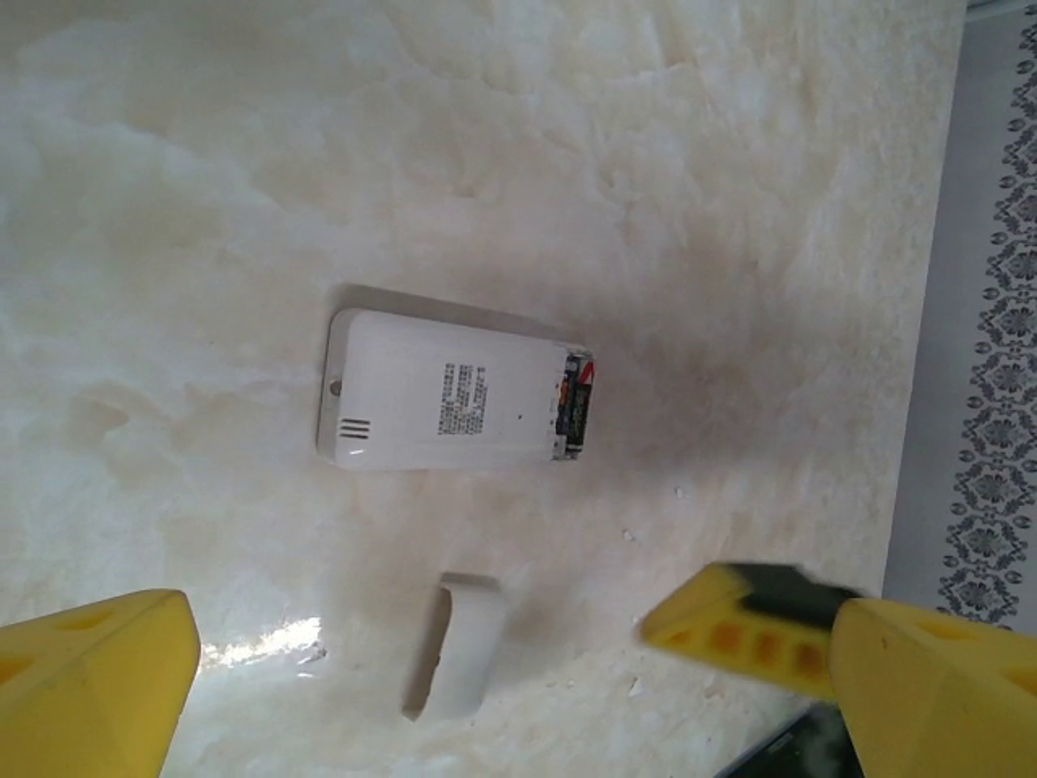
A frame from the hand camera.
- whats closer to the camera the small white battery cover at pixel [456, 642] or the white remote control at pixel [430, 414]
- the white remote control
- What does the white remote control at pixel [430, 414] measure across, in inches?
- 2.0 inches
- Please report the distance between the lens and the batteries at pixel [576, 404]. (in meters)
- 0.281 meters
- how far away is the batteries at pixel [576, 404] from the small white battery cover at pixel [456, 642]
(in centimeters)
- 11.3 centimeters
